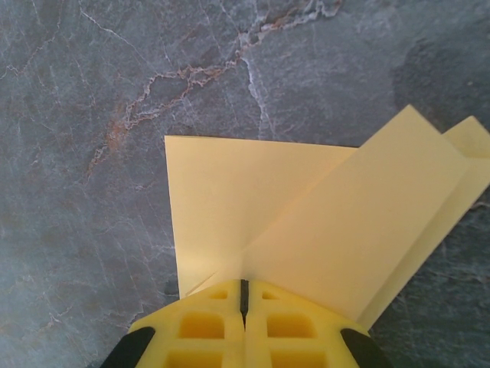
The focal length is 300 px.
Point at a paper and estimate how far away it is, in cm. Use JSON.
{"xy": [335, 225], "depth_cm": 7.2}
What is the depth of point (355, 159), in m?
0.067
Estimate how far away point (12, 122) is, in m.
0.155
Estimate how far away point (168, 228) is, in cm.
10.8
